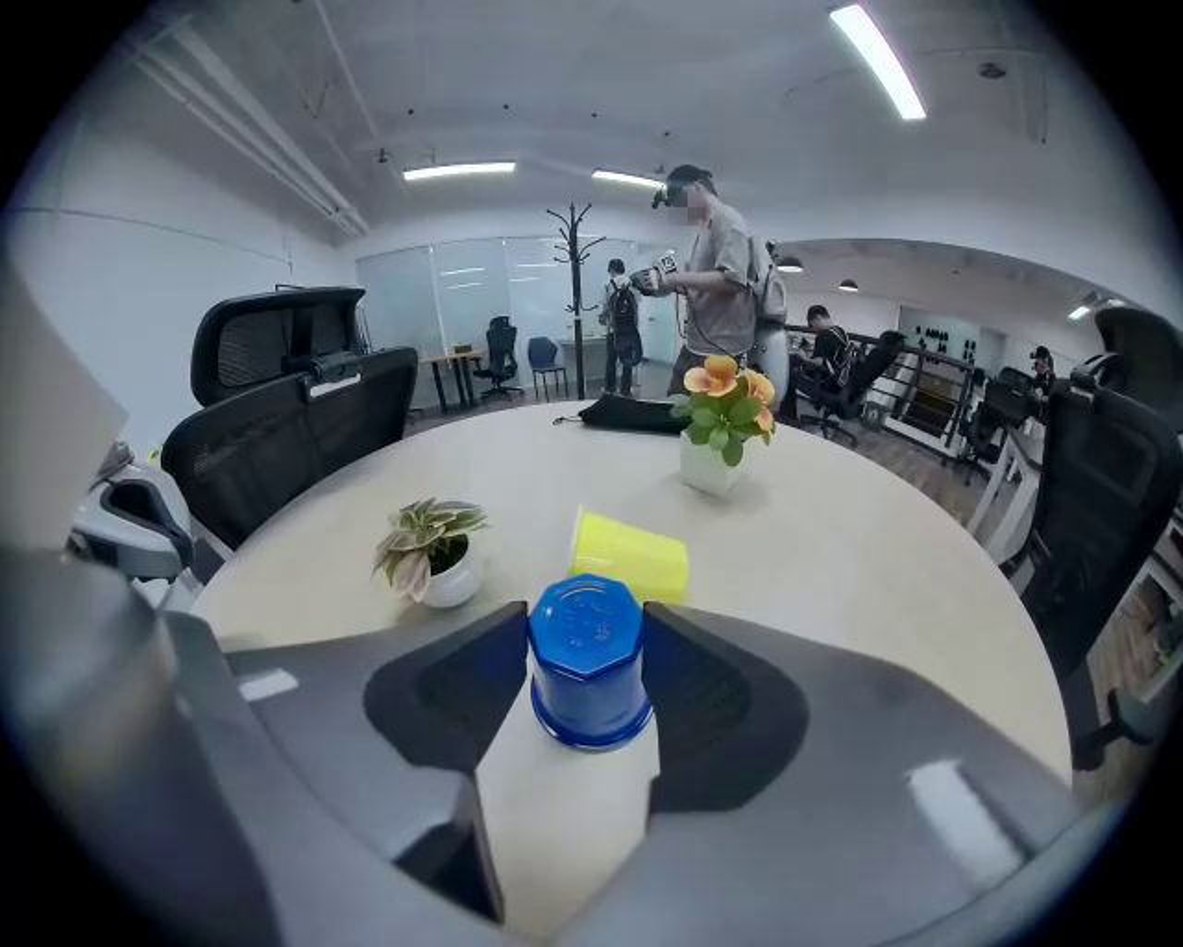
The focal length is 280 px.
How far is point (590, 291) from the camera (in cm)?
388.1
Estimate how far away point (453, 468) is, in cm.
40.5
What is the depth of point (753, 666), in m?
0.056
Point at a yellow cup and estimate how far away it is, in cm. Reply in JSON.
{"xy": [651, 563], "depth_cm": 16.6}
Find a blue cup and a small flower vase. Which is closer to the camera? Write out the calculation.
Blue cup: at (588, 698), depth ≈ 10.2 cm
Small flower vase: at (705, 468), depth ≈ 28.2 cm
Depths: 10.2 < 28.2
Answer: blue cup
